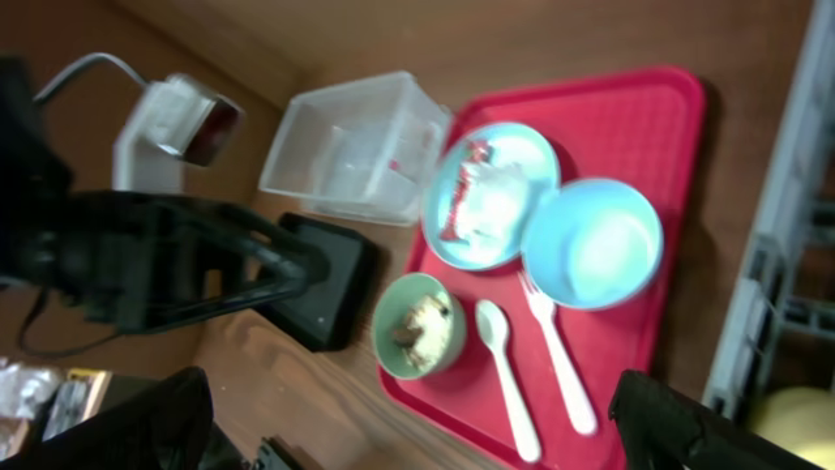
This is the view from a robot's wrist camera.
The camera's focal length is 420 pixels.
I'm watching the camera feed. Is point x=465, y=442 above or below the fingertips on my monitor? Point x=465, y=442 appears below the fingertips in the image.
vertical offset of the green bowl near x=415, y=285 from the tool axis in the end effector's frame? The up/down offset of the green bowl near x=415, y=285 from the tool axis, in gripper coordinates, is 20 centimetres down.
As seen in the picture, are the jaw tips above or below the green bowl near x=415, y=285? In the picture, the jaw tips are below the green bowl near x=415, y=285.
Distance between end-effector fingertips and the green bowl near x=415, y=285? Distance from the claw tips to the green bowl near x=415, y=285 is estimated at 42 centimetres.
